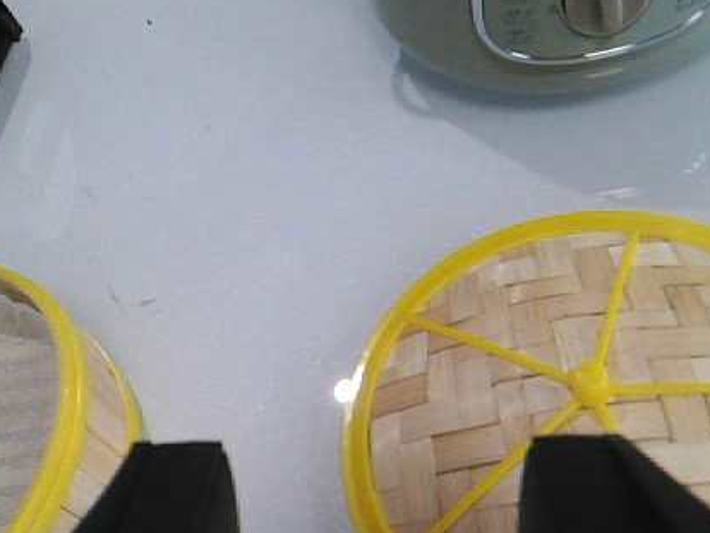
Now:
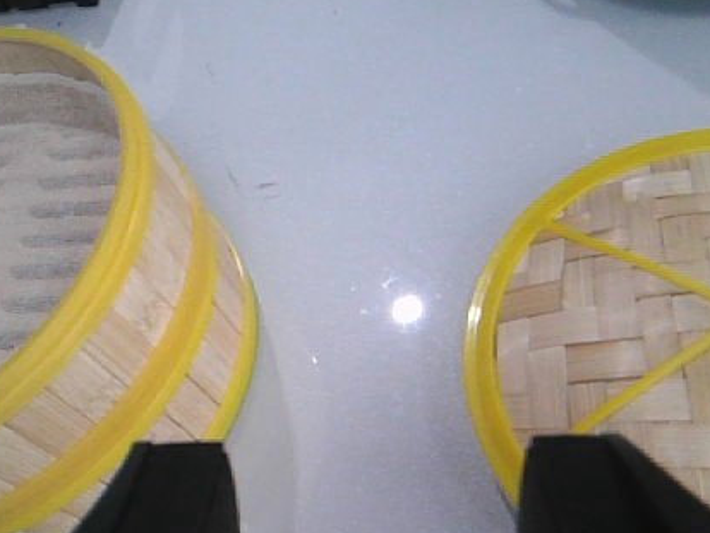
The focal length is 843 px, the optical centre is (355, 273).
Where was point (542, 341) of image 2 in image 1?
[412, 434]
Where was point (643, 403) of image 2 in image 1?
[505, 487]
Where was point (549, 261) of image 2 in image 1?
[414, 354]
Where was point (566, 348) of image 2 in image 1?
[433, 439]
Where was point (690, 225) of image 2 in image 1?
[536, 309]
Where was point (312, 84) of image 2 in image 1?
[189, 199]
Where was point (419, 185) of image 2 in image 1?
[294, 290]
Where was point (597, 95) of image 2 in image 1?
[454, 190]
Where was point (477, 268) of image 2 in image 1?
[353, 365]
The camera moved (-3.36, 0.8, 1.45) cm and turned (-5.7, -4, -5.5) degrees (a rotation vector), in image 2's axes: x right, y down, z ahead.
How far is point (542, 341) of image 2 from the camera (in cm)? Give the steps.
In image 1: (412, 434)
Lens distortion: small
With the camera's turn undone = (412, 434) rotated by (5.7, 4, 5.5) degrees = (459, 357)
Parallax in x = 459 − 542 = -83 px
Pixels from centre = 459 − 355 = 104 px
Depth = (focal length × move right − pixels from centre × move ahead) / parallax = (843 × (-3.36) − 104 × 1.45) / (-83) = (-2832.48 − 150.8) / (-83) = -2983.28 / (-83) = 35.9 cm
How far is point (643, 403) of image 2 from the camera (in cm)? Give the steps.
In image 1: (505, 487)
Lens distortion: small
With the camera's turn undone = (505, 487) rotated by (5.7, 4, 5.5) degrees = (546, 418)
Parallax in x = 546 − 643 = -97 px
Pixels from centre = 546 − 355 = 191 px
Depth = (focal length × move right − pixels from centre × move ahead) / parallax = (843 × (-3.36) − 191 × 1.45) / (-97) = (-2832.48 − 276.95) / (-97) = -3109.43 / (-97) = 32.1 cm
